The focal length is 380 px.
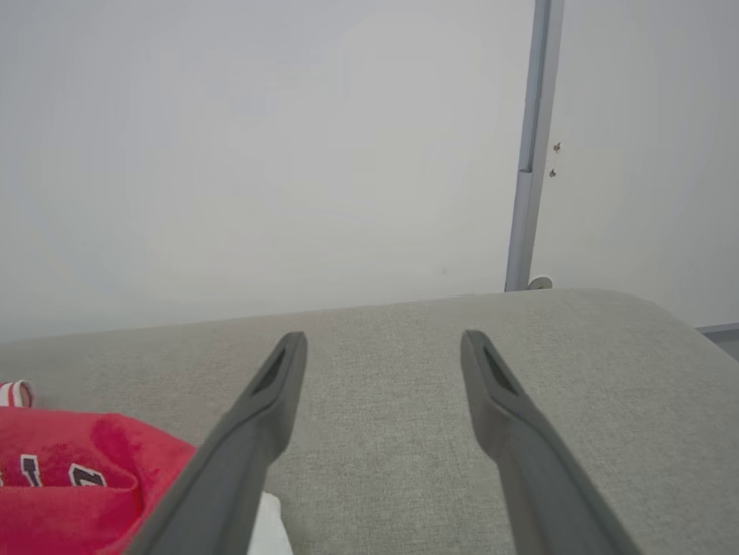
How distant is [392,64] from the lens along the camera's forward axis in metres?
0.464

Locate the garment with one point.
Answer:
(0, 478)

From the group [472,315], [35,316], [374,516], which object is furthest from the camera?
[35,316]

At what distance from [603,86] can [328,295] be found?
503 millimetres

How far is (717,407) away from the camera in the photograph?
10.85 inches

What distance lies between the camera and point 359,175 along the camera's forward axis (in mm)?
524

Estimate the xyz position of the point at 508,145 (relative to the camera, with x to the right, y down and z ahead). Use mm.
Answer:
(187, -178, 512)

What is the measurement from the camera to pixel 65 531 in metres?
0.181

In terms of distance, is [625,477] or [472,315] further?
[472,315]

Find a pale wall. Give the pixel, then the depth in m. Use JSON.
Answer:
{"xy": [192, 154], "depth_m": 0.491}

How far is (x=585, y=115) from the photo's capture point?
544 millimetres

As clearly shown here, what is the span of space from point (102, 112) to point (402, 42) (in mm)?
371

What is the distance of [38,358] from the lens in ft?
1.315

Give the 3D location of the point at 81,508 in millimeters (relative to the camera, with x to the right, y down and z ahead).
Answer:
(-141, 113, 184)

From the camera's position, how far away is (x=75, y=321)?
1.922 feet

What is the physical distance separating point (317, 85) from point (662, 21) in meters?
0.479

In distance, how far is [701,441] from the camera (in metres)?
0.250

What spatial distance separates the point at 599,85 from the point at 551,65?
0.086 metres
